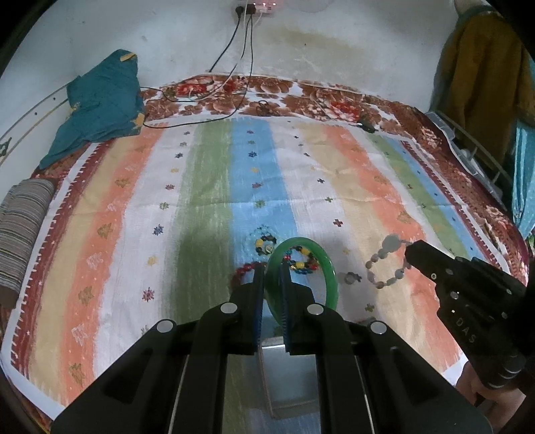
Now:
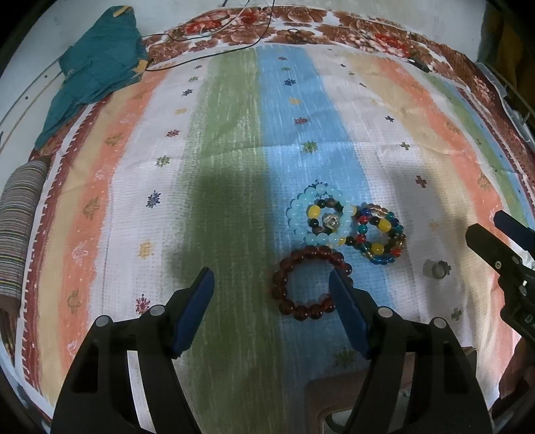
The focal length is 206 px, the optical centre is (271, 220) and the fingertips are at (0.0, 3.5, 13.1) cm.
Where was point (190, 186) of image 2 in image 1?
[183, 224]
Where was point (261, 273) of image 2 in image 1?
[226, 277]
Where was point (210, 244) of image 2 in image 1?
[195, 259]
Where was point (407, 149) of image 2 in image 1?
[330, 201]
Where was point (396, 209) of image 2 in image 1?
[315, 241]
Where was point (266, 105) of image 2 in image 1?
[234, 172]
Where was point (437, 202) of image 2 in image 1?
[350, 236]
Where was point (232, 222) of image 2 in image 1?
[209, 247]
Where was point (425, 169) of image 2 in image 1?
[343, 214]
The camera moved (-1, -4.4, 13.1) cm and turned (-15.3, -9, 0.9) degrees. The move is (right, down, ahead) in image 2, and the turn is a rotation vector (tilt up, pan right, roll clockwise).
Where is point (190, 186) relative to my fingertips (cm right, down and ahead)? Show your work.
Match in image 1: (183, 224)
Lens distortion: too large to triangulate
Depth: about 21.7 cm
Right of the camera: about -9.1 cm
Down from the camera: about -3.8 cm
Offset = (right, down, depth) - fingertips = (-9.1, -3.8, 21.7) - (0.0, 3.5, 13.1) = (-9.1, -7.3, 8.6) cm
Would the fingertips close on that exact spot? no
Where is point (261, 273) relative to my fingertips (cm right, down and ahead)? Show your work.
Match in image 1: (226, 277)
Lens distortion: small
With the camera's turn undone = (226, 277) rotated by (15.3, 9, -0.9) degrees = (261, 220)
Disparity in y = 220 - 273 = -53 px
Pixels from centre = 220 - 220 = 0 px
Depth = (focal length * move down - pixels from centre * move ahead) / disparity = (206 * (-4.4) - 0 * 13.1) / (-53) = (-906.4 - 0) / (-53) = -906.4 / (-53) = 17.1 cm
Right of the camera: about -0.8 cm
Down from the camera: about 4.6 cm
Offset = (right, down, depth) - fingertips = (-0.8, 4.6, 17.1) - (0.0, 3.5, 13.1) = (-0.8, 1.1, 4.0) cm
Would the fingertips close on that exact spot? no
